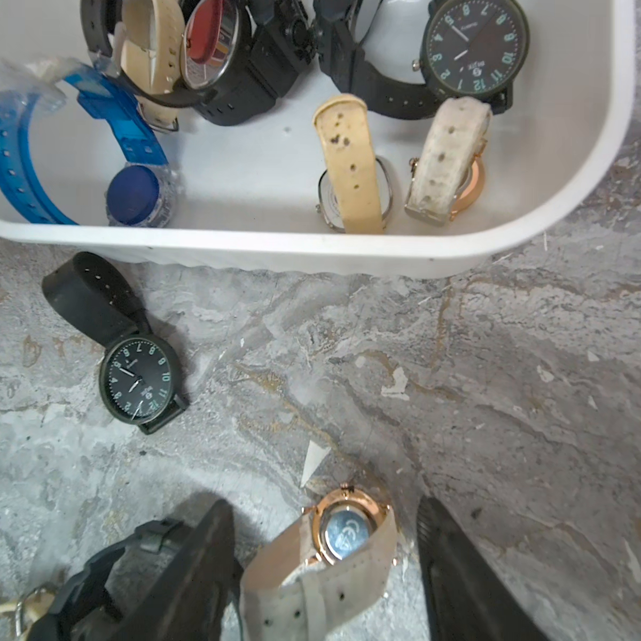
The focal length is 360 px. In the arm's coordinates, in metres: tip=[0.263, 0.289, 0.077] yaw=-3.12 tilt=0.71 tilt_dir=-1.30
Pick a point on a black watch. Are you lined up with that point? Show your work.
Black watch: pixel (140, 383)
Going straight down, the gripper lands at: (361, 474)
Error right in the picture ≈ -0.107 m
Error up in the picture ≈ 0.036 m
Picture right, in the arm's axes = (cos(yaw), sin(yaw)) = (cos(-3.12), sin(-3.12)) = (-1.000, -0.022)
Picture up, in the arm's axes = (-sin(yaw), cos(yaw)) = (0.022, -1.000)
Move = error right × picture right + error up × picture up = -0.107 × (-1.000, -0.022) + 0.036 × (0.022, -1.000) = (0.108, -0.034) m
Target = tip + move = (0.263, 0.289) + (0.108, -0.034) = (0.371, 0.255) m
Distance to move = √(0.108² + (-0.034)²) = 0.113 m
Lined up (within 0.02 m)? 0.113 ≥ 0.02, so no
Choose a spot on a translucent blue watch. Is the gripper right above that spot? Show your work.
Translucent blue watch: pixel (20, 166)
Going straight down, the gripper lands at: (361, 474)
Error right in the picture ≈ -0.119 m
Error up in the picture ≈ 0.109 m
Picture right, in the arm's axes = (cos(yaw), sin(yaw)) = (cos(-3.12), sin(-3.12)) = (-1.000, -0.022)
Picture up, in the arm's axes = (-sin(yaw), cos(yaw)) = (0.022, -1.000)
Move = error right × picture right + error up × picture up = -0.119 × (-1.000, -0.022) + 0.109 × (0.022, -1.000) = (0.121, -0.106) m
Target = tip + move = (0.263, 0.289) + (0.121, -0.106) = (0.384, 0.183) m
Distance to move = √(0.121² + (-0.106)²) = 0.161 m
Lined up (within 0.02 m)? 0.161 ≥ 0.02, so no
